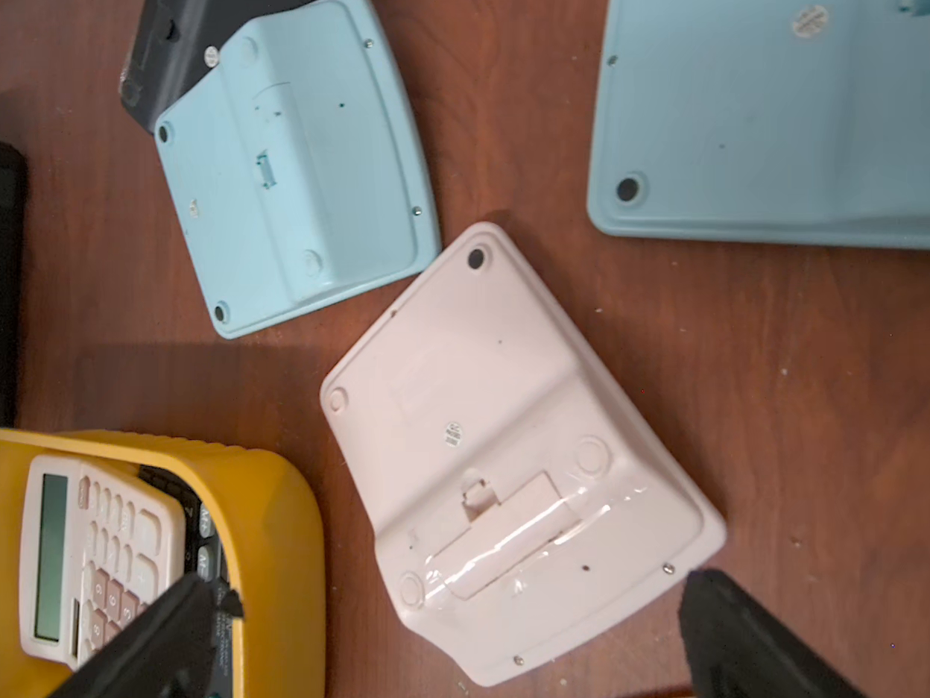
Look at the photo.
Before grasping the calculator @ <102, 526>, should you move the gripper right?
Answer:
no
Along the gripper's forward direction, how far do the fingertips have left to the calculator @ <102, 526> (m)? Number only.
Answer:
0.139
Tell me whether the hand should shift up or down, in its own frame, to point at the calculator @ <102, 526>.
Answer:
down
